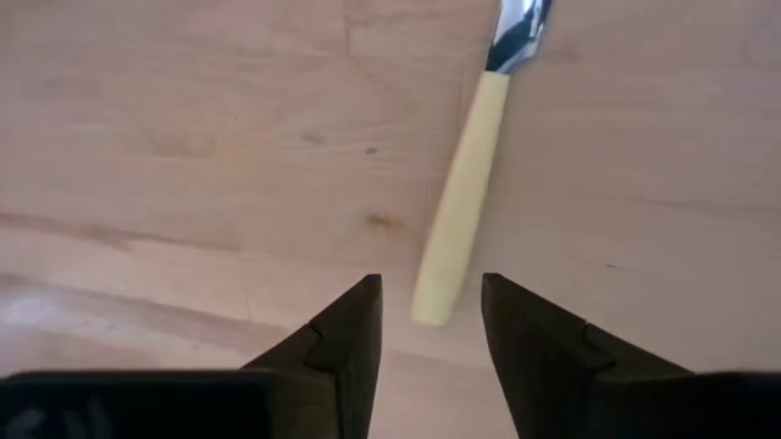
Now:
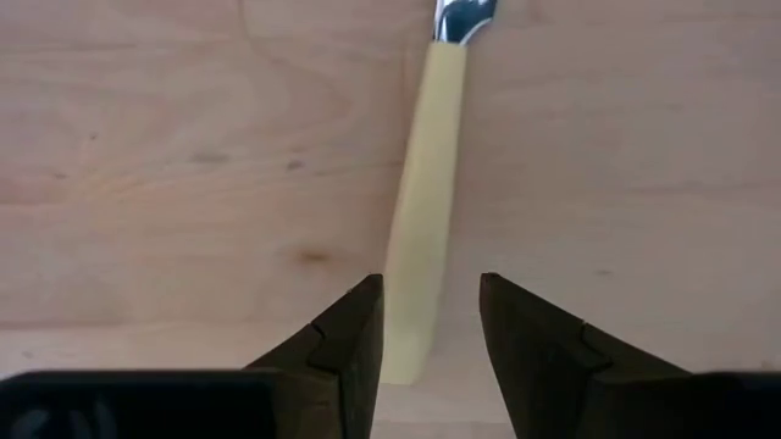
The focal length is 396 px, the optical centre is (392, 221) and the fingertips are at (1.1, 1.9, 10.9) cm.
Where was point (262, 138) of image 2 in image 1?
[350, 128]
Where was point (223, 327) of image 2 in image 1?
[307, 264]
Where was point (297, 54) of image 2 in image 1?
[383, 70]
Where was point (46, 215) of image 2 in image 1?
[198, 166]
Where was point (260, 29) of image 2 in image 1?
[359, 51]
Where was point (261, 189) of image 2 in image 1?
[346, 165]
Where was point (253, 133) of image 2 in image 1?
[343, 124]
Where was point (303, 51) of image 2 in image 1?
[387, 69]
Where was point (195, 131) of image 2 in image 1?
[304, 118]
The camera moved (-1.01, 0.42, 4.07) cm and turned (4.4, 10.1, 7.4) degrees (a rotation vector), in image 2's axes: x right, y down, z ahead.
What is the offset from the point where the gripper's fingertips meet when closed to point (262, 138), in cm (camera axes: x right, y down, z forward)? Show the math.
In image 1: (350, 128)
Lens distortion: small
Corrected for the turn = (350, 128) rotated by (-4.4, -10.1, -7.4) degrees = (268, 168)
Disparity in y = 168 - 138 = 30 px
Pixels from centre = 168 - 221 = -53 px
Depth = (focal length × move down - pixels from centre × move ahead) / disparity = (396 × 0.42 - (-53) × 4.07) / 30 = (166.32 - (-215.71)) / 30 = 382.03 / 30 = 12.7 cm
Right of the camera = (x - centre x) × depth / focal length = (262 - 392) × 12.7 / 396 = -4.2 cm
Down from the camera = (y - centre y) × depth / focal length = (138 - 221) × 12.7 / 396 = -2.7 cm
Offset = (right, down, depth) - fingertips = (-4.2, -2.7, 12.7) - (1.1, 1.9, 10.9) = (-5.3, -4.6, 1.8) cm
Between the fingers? no
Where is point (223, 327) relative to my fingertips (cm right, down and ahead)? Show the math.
In image 1: (307, 264)
Lens distortion: small
Corrected for the turn = (307, 264) rotated by (-4.4, -10.1, -7.4) degrees = (238, 314)
Disparity in x = 238 - 223 = 15 px
Pixels from centre = 238 - 392 = -154 px
Depth = (focal length × move right - pixels from centre × move ahead) / disparity = (396 × (-1.01) - (-154) × 4.07) / 15 = (-399.96 - (-626.78)) / 15 = 226.82 / 15 = 15.1 cm
Right of the camera = (x - centre x) × depth / focal length = (223 - 392) × 15.1 / 396 = -6.4 cm
Down from the camera = (y - centre y) × depth / focal length = (327 - 221) × 15.1 / 396 = 4.0 cm
Offset = (right, down, depth) - fingertips = (-6.4, 4.0, 15.1) - (1.1, 1.9, 10.9) = (-7.5, 2.1, 4.2) cm
Between the fingers? no
